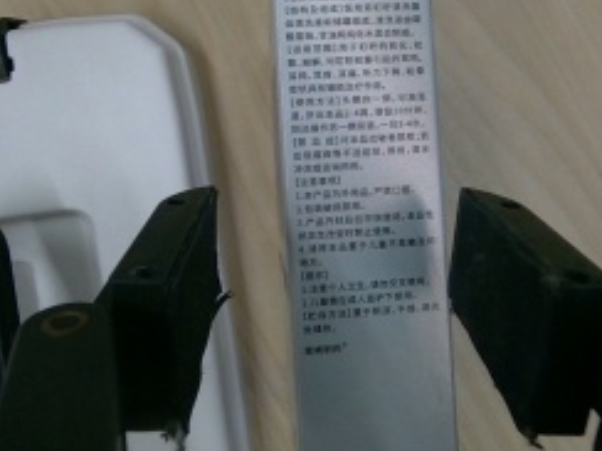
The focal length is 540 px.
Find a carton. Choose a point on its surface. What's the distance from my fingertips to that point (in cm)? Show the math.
Where the fingertips would meet: at (325, 218), depth ≈ 11.2 cm
Carton: at (363, 213), depth ≈ 11.8 cm
Ahead = object depth − fingertip depth = 11.8 − 11.2 = 0.6 cm
Right of the fingertips ≈ 0.9 cm
Down from the fingertips ≈ -0.1 cm
Total distance = √(ahead² + right² + down²) = √(0.6² + 0.9² + (-0.1)²) = 1.1 cm
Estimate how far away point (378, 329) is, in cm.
11.7
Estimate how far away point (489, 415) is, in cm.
20.5
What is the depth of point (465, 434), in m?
0.205
